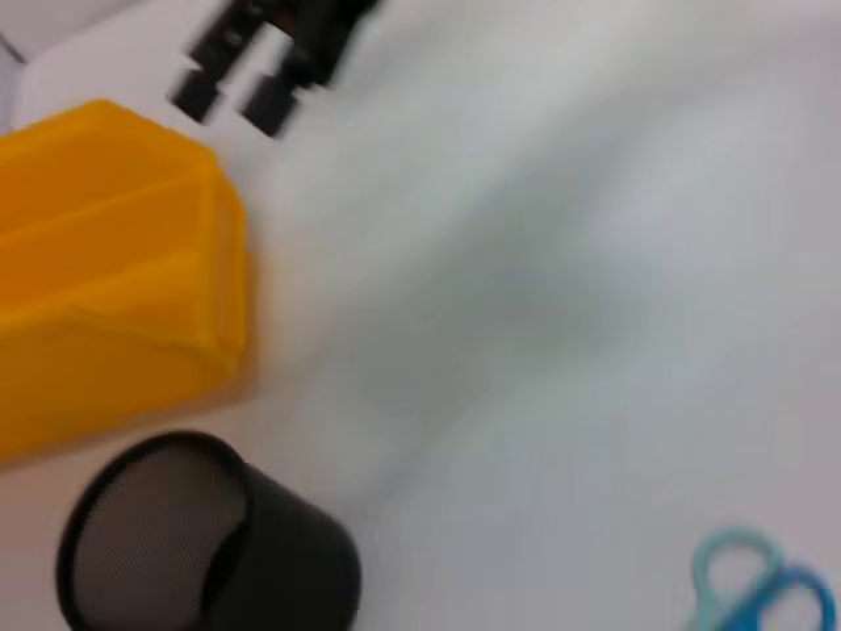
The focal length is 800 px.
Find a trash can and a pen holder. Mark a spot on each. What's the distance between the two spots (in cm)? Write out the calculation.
Trash can: at (120, 263), depth ≈ 53.3 cm
Pen holder: at (199, 554), depth ≈ 36.7 cm
Offset across the image ≈ 17.3 cm
Depth offset = 53.3 - 36.7 = 16.6 cm
Distance = sqrt(offset across the image^2 + depth offset^2) = sqrt(17.3^2 + 16.6^2) = 24.0 cm
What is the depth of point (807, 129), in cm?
46.6
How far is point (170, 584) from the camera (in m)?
0.355
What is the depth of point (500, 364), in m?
0.431
